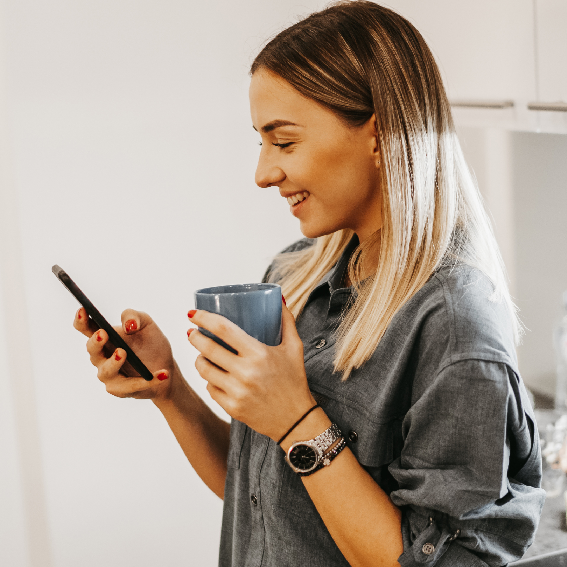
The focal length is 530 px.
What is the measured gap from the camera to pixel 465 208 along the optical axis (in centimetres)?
74

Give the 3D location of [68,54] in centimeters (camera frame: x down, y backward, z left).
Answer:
(-61, -139, 57)

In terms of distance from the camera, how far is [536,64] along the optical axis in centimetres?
158

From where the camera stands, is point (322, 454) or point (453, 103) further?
point (453, 103)

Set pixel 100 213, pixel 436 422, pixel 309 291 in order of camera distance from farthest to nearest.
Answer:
pixel 100 213
pixel 309 291
pixel 436 422

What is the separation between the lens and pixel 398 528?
0.60 metres

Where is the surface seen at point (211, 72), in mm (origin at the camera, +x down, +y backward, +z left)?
(-608, -1517, 206)

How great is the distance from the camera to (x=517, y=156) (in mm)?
1693

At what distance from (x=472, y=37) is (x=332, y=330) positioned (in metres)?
1.28

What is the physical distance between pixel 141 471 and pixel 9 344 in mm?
523

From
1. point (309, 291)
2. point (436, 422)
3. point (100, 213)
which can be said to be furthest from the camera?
point (100, 213)

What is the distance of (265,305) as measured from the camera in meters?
0.59

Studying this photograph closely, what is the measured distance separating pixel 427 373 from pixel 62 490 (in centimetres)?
128

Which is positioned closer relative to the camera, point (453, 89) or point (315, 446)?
point (315, 446)

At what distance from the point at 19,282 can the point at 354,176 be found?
1.06m

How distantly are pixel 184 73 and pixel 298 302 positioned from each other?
92 cm

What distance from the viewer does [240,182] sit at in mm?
1582

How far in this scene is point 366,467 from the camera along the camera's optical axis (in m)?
0.66

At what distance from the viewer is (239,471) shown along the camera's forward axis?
840 millimetres

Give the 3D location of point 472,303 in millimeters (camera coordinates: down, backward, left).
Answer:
(23, -600, -216)

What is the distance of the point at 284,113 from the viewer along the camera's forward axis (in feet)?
2.33

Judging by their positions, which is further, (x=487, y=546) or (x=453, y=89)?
(x=453, y=89)

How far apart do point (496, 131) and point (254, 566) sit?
149 cm
